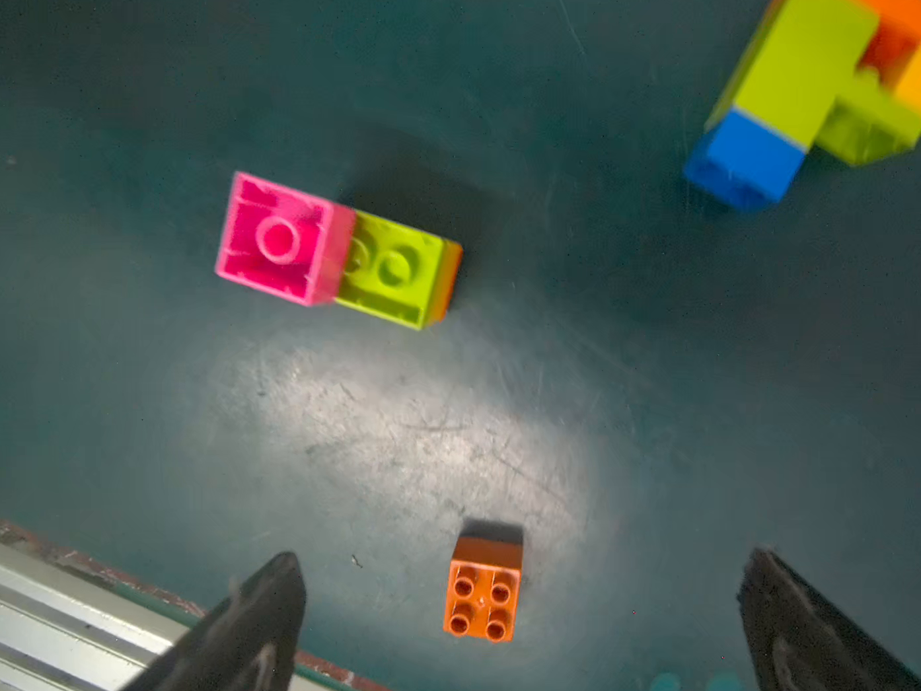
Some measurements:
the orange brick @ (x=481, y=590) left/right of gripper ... Left
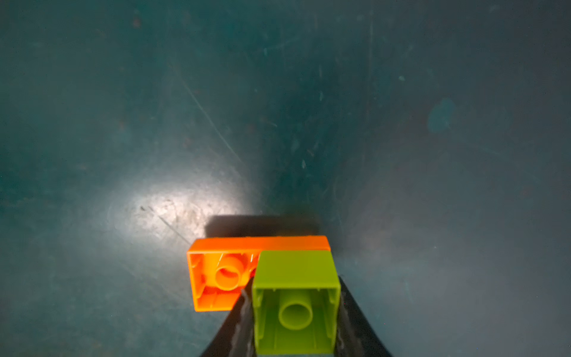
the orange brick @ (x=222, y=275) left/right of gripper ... Left
